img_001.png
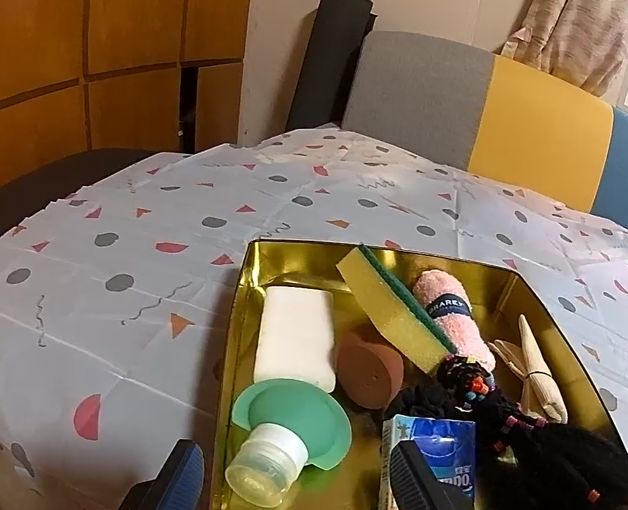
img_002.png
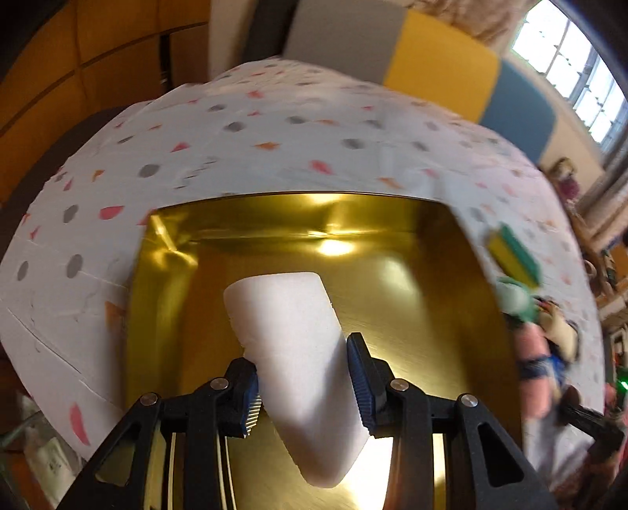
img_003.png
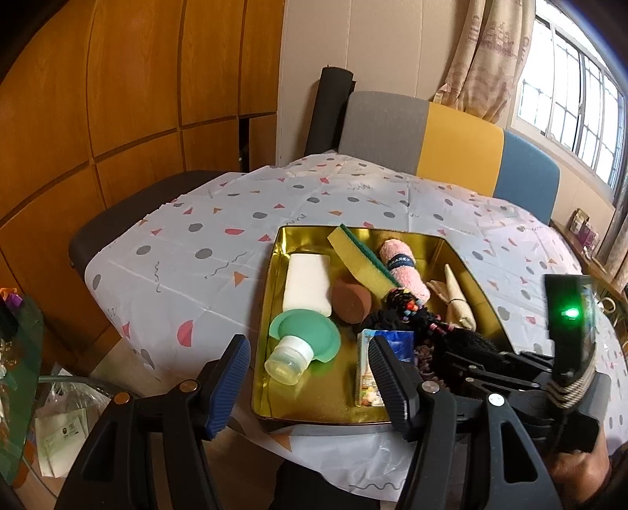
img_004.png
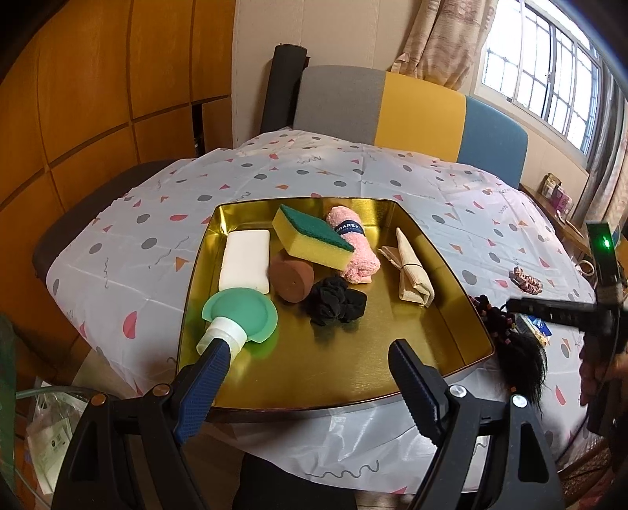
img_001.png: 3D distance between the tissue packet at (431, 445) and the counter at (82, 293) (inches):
13.0
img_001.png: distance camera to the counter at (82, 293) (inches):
13.0
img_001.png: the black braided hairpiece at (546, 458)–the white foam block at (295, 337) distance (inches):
7.8
